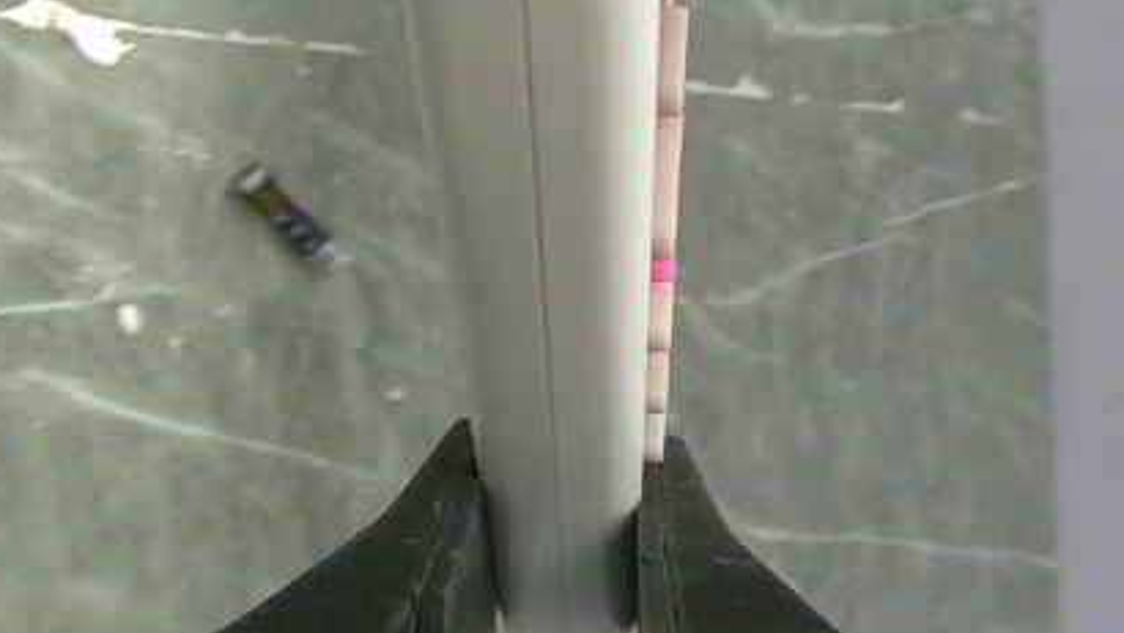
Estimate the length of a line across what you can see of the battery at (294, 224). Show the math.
Real span ≈ 3.9 cm
Edges: (241, 173), (332, 260)
Span in pixels = √((332 - 241)² + (260 - 173)²) = 126 px
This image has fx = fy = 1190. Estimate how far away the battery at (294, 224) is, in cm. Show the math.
Depth = focal length · real span / span in pixels = 1190 · 3.9 / 126 = 36.8 cm
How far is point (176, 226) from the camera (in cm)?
35.3
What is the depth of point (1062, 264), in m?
0.742
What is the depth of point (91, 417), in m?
0.335
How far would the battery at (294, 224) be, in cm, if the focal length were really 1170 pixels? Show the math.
Depth = focal length · real span / span in pixels = 1170 · 3.9 / 126 = 36.2 cm
